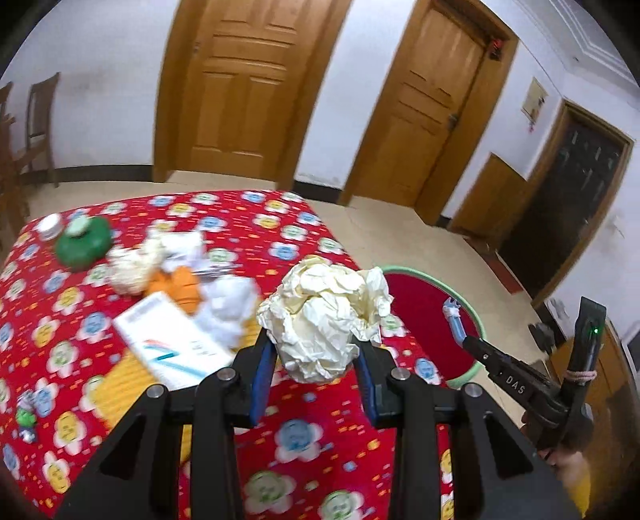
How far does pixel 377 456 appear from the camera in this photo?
16.0 centimetres

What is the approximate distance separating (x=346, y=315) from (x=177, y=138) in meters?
1.843

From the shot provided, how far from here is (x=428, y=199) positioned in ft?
6.699

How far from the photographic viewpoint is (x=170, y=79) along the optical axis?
3.073ft

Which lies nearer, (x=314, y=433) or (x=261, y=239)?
(x=314, y=433)

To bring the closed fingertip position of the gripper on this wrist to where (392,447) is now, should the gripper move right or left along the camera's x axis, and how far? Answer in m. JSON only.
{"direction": "right", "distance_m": 0.067}

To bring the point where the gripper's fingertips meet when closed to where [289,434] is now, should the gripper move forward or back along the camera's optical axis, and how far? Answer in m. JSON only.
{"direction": "forward", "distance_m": 0.031}

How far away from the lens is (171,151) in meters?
1.341

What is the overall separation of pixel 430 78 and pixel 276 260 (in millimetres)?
1967

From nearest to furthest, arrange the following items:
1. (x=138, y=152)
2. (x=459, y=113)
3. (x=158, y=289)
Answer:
(x=158, y=289) < (x=138, y=152) < (x=459, y=113)

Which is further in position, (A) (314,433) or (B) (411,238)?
(B) (411,238)

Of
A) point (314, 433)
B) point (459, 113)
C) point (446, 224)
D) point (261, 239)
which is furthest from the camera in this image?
point (446, 224)

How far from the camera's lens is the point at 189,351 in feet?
0.468

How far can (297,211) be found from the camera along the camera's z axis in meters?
0.419

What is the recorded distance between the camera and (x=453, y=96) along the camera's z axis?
1.442 m

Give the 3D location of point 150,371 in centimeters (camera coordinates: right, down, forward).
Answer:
(-12.1, 7.7, 13.6)

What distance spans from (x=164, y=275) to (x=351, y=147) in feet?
5.016

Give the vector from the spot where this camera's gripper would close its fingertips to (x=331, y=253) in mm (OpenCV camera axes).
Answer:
(20, -52, 222)

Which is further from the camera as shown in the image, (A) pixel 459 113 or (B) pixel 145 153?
(A) pixel 459 113

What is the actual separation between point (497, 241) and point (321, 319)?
2.901m

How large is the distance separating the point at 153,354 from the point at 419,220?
2255mm

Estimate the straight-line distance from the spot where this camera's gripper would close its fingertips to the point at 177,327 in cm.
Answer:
10.3

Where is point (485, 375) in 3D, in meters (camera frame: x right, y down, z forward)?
(0.849, 0.560, 0.941)

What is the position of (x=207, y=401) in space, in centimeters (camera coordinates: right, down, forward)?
(-3.3, 4.1, 6.0)

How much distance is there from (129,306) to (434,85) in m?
2.158

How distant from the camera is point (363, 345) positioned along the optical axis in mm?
97

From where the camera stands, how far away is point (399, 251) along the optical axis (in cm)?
155.6
